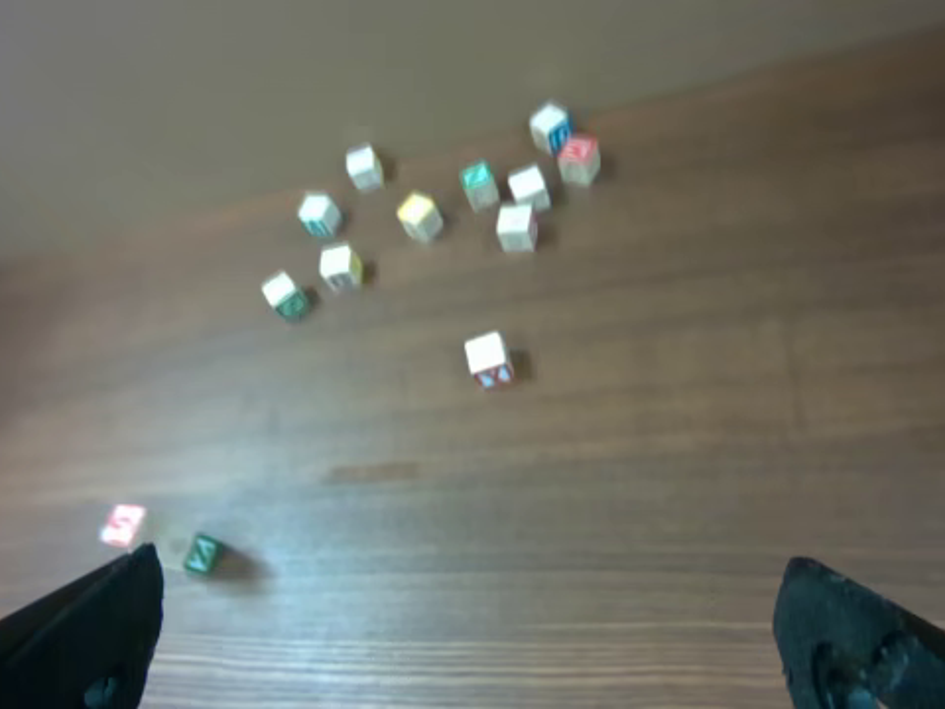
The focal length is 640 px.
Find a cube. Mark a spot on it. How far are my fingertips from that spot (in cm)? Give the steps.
Where the fingertips would meet: at (466, 588), depth ≈ 9.5 cm
Cube: at (550, 119), depth ≈ 64.5 cm
Ahead = object depth - fingertip depth = 64.5 - 9.5 = 55.0 cm
Right of the fingertips ≈ 8.3 cm
Down from the fingertips ≈ -27.2 cm
Total distance = √(ahead² + right² + down²) = √(55.0² + 8.3² + (-27.2)²) = 61.9 cm
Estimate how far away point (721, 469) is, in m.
0.447
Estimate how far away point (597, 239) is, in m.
0.587
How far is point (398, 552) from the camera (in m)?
0.491
